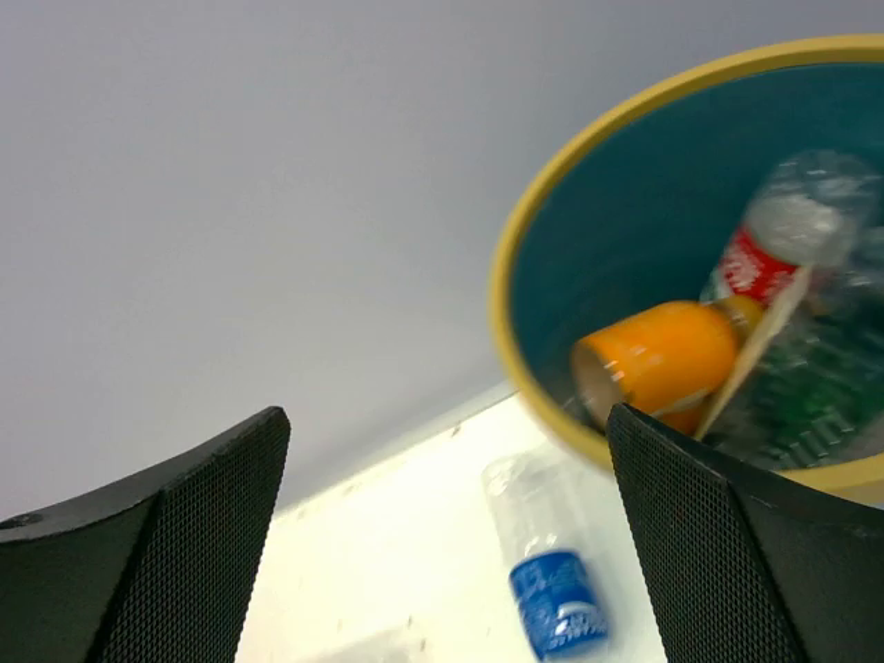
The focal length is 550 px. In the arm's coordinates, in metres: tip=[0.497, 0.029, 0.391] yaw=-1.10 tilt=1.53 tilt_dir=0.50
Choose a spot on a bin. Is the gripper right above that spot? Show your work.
Bin: at (622, 227)
Where the gripper would land: (713, 618)
Gap right in the picture ≈ 0.037 m (measured parallel to the ground, though from here the point appears left of the landing spot)
Gap up in the picture ≈ 0.207 m
Picture right, in the arm's axes = (cos(yaw), sin(yaw)) = (cos(-1.10), sin(-1.10)) = (0.454, -0.891)
Picture up, in the arm's axes = (-sin(yaw), cos(yaw)) = (0.891, 0.454)
Move = gap right × picture right + gap up × picture up = 0.037 × (0.454, -0.891) + 0.207 × (0.891, 0.454) = (0.201, 0.061) m
New position = tip + move = (0.497, 0.029) + (0.201, 0.061) = (0.698, 0.090) m
Length of the move = √(0.201² + 0.061²) = 0.210 m
Lined up (within 0.02 m)? 0.210 ≥ 0.02, so no
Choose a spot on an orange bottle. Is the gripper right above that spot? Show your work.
Orange bottle: at (665, 358)
Where the gripper would land: (713, 618)
Gap right in the picture ≈ 0.039 m (measured parallel to the ground, though from here the point appears left of the landing spot)
Gap up in the picture ≈ 0.106 m
Picture right, in the arm's axes = (cos(yaw), sin(yaw)) = (cos(-1.10), sin(-1.10)) = (0.454, -0.891)
Picture up, in the arm's axes = (-sin(yaw), cos(yaw)) = (0.891, 0.454)
Move = gap right × picture right + gap up × picture up = 0.039 × (0.454, -0.891) + 0.106 × (0.891, 0.454) = (0.112, 0.013) m
New position = tip + move = (0.497, 0.029) + (0.112, 0.013) = (0.609, 0.042) m
Length of the move = √(0.112² + 0.013²) = 0.113 m
Lined up (within 0.02 m)? 0.113 ≥ 0.02, so no
